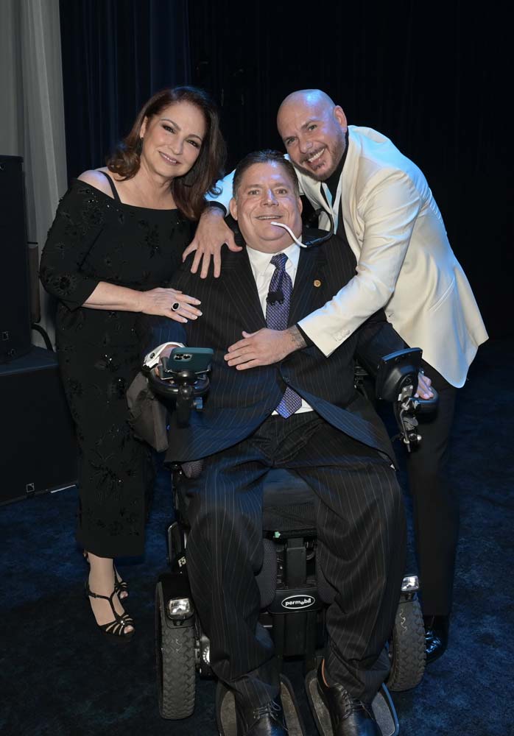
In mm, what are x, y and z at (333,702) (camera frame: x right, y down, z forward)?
(180, 790, 1946)

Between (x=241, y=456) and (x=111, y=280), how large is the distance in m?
0.67

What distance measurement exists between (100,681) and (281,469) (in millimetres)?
837

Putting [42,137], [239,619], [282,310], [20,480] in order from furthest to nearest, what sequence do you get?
1. [42,137]
2. [20,480]
3. [282,310]
4. [239,619]

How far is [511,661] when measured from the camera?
2.37m

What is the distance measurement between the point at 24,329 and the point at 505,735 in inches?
97.0

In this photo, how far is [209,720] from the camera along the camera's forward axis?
7.13 ft

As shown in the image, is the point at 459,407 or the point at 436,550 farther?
the point at 459,407

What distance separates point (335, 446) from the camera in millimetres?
2104

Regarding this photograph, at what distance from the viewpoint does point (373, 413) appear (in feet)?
7.27

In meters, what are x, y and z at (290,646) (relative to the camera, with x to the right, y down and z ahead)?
(0.08, 0.69, 2.04)

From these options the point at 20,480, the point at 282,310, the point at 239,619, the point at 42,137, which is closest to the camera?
the point at 239,619

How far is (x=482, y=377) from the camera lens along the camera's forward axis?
5.28 metres

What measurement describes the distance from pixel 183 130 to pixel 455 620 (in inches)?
66.8

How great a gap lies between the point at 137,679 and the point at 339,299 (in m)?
1.21

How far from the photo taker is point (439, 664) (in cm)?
237

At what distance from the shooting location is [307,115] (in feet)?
7.26

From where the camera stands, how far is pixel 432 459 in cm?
228

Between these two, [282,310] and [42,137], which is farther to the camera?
[42,137]

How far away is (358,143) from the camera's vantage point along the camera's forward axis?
2258mm

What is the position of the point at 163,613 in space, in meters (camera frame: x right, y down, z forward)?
(-0.24, 0.62, 2.08)

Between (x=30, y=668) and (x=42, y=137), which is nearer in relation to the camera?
(x=30, y=668)

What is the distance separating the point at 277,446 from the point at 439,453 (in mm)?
473
